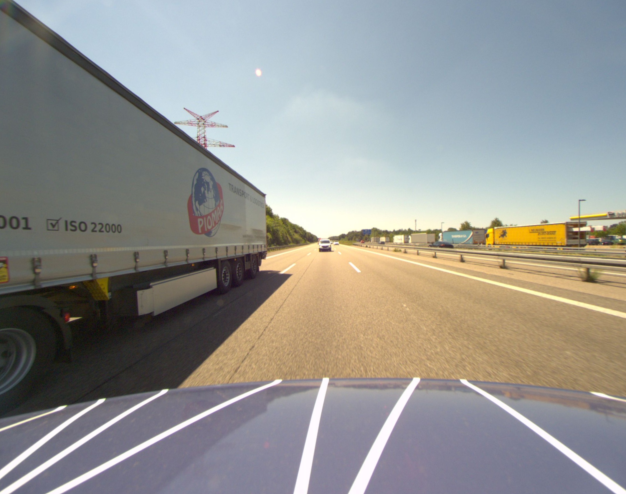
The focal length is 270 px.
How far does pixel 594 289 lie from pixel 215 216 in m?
11.0

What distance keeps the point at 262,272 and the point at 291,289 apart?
587 centimetres

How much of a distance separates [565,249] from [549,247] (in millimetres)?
3821

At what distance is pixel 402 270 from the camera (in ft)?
43.7

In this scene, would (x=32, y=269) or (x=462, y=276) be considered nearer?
(x=32, y=269)

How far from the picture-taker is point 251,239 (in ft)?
36.5

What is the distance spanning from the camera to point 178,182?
18.4 ft

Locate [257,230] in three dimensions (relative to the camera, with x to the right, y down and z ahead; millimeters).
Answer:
(-2475, -752, 12091)

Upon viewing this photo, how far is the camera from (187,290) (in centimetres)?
607

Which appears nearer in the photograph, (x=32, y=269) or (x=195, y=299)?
(x=32, y=269)

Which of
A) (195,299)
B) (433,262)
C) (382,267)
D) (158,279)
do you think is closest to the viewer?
(158,279)

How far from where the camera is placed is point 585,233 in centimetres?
3150

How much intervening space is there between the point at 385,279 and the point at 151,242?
8194 mm

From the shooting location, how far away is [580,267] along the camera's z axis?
7.89m

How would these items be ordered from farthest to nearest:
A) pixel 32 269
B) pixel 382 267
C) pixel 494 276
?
pixel 382 267
pixel 494 276
pixel 32 269

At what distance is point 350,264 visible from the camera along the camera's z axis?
17.6m

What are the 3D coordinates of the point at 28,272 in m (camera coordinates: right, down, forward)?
(-2.87, 0.25, 2.86)

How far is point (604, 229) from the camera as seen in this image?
28916 mm

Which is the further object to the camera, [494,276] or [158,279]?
[494,276]

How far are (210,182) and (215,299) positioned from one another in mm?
3395

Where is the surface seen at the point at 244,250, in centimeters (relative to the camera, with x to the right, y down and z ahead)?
(-253, 12, 1008)

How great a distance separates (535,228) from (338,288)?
4101 centimetres

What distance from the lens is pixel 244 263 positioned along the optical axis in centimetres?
1032
